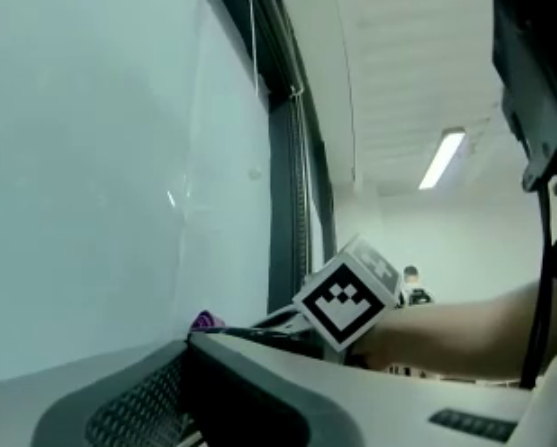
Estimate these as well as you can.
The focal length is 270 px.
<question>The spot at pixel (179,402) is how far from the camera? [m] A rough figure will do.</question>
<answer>0.09 metres.</answer>
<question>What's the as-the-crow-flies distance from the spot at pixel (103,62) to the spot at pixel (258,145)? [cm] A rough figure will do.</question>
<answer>47 centimetres.</answer>
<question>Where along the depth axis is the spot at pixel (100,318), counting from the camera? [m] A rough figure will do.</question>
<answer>0.17 metres.</answer>
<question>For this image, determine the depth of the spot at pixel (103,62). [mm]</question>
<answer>181 millimetres.</answer>
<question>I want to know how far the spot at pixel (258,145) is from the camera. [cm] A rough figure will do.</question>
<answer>64 centimetres.</answer>
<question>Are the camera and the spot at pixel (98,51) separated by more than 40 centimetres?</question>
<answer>No.</answer>
